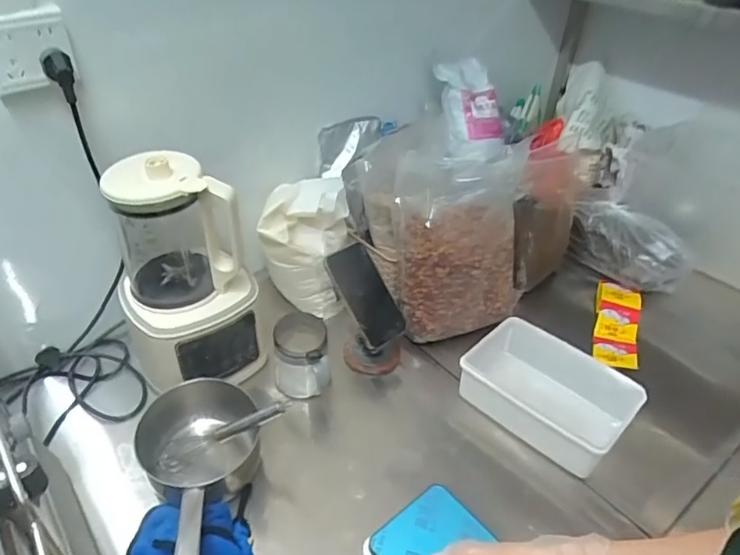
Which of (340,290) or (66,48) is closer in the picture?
(66,48)

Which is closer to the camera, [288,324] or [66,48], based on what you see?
[66,48]

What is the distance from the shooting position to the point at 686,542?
0.426 m

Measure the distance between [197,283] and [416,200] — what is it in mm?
367

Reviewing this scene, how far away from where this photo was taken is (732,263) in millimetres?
1050

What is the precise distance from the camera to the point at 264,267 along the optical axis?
3.393 feet

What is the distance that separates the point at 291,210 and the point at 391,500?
0.468 metres

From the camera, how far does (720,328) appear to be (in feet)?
3.471

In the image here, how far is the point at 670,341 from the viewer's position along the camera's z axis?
105.9 cm

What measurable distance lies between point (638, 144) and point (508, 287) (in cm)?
48.6

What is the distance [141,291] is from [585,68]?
1.119m

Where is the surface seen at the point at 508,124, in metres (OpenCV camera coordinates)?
(0.280, -0.311, 1.130)

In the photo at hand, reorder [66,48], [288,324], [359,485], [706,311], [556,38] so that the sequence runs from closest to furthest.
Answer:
[66,48] < [359,485] < [288,324] < [706,311] < [556,38]

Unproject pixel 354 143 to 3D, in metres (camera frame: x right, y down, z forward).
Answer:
(-0.031, -0.254, 1.026)

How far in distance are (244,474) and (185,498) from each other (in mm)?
99

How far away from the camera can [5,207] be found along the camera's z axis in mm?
698

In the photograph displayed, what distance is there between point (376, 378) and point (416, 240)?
240 mm

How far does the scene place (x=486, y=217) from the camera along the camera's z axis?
911mm

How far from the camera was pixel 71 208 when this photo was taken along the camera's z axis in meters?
0.740

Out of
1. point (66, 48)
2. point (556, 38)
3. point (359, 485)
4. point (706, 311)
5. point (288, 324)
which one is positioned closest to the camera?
point (66, 48)

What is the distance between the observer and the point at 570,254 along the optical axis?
1089mm

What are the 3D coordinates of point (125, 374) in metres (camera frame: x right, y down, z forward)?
(-0.388, 0.155, 0.829)

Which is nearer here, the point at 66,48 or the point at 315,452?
the point at 66,48
